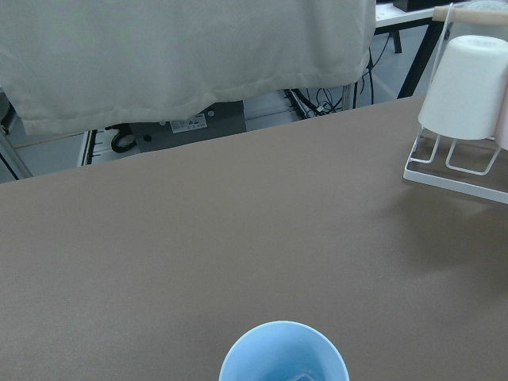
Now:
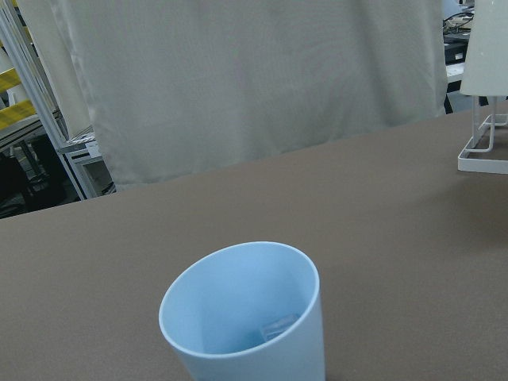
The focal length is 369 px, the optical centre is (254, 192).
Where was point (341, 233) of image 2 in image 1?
[314, 248]
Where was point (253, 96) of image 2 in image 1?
[183, 27]
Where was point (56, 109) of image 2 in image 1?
out of view
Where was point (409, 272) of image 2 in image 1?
[375, 294]
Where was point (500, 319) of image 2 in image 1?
[443, 341]
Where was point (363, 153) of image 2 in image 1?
[319, 145]
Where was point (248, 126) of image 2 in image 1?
[177, 60]
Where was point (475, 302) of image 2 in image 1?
[425, 326]
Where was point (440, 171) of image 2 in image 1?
[389, 178]
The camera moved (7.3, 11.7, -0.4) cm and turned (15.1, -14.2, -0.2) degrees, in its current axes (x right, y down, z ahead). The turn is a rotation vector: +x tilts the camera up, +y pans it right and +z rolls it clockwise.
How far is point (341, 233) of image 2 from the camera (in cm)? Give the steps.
Same point in image 1: (314, 248)
Lens distortion: small
With the camera's turn undone = (314, 248) rotated by (-15.1, 14.2, 0.2) degrees = (424, 364)
Parallax in y = 364 - 233 = 131 px
Pixels from centre = 364 - 192 = 172 px
Depth = (focal length · move down - pixels from centre · move ahead) / parallax = (369 · 11.7 - 172 · (-0.4)) / 131 = (4317.3 - (-68.8)) / 131 = 4386.1 / 131 = 33.5 cm
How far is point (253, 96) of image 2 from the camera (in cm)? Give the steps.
Same point in image 1: (183, 27)
Lens distortion: small
With the camera's turn undone = (183, 27) rotated by (-15.1, 14.2, 0.2) degrees = (278, 136)
Parallax in y = 136 - 96 = 40 px
Pixels from centre = 136 - 192 = -56 px
Depth = (focal length · move down - pixels from centre · move ahead) / parallax = (369 · 11.7 - (-56) · (-0.4)) / 40 = (4317.3 - 22.4) / 40 = 4294.9 / 40 = 107.4 cm
